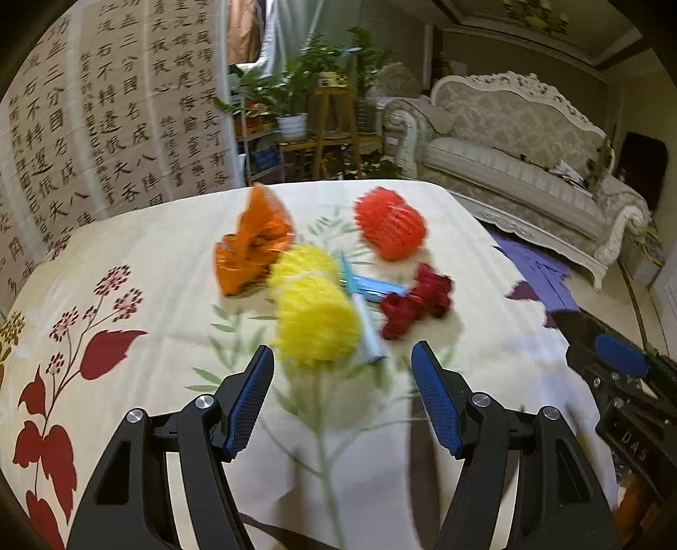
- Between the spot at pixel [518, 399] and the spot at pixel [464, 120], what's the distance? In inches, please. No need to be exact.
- Around 85in
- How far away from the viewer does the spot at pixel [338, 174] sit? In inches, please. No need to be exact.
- Around 55in
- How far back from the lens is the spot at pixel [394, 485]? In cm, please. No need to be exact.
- Around 10cm
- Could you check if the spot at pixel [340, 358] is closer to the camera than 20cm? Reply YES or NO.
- YES
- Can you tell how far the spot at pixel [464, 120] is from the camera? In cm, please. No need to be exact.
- Around 158cm
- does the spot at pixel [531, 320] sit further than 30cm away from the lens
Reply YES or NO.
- NO
